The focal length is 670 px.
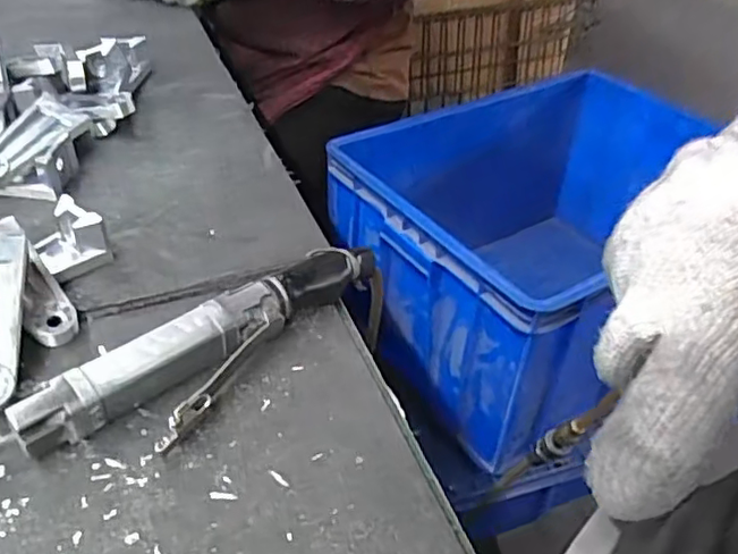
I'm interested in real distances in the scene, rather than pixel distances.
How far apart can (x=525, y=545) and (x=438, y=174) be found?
0.73 m

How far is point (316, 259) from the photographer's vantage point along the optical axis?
41.6cm

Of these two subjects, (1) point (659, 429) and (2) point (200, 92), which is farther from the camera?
(2) point (200, 92)

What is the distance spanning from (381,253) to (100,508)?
640 millimetres

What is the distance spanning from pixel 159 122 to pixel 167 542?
0.40 meters

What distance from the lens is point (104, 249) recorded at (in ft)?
1.36

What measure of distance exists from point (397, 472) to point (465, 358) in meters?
0.50

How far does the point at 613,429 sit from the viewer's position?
0.21m

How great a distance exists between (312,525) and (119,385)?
0.376 feet

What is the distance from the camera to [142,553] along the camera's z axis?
0.929 ft

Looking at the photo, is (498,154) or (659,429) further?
(498,154)

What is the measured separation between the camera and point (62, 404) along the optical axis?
0.31m

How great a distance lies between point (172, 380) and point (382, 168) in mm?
735

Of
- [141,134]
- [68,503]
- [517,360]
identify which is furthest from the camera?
[517,360]

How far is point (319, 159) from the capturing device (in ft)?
3.42

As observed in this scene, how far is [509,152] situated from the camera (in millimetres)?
1134

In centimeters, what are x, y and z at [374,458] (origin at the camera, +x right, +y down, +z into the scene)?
(0.3, 8.8, 32.8)

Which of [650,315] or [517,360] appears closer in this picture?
[650,315]

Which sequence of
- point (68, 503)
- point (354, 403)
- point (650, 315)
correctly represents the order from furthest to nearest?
point (354, 403), point (68, 503), point (650, 315)

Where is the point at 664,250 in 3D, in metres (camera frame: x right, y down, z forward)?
(0.105, -0.009, 0.244)

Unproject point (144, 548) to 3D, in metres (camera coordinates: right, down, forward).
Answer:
(-0.097, 0.117, 0.285)

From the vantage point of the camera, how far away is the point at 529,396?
0.77 meters

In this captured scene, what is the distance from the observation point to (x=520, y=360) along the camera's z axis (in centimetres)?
73.1
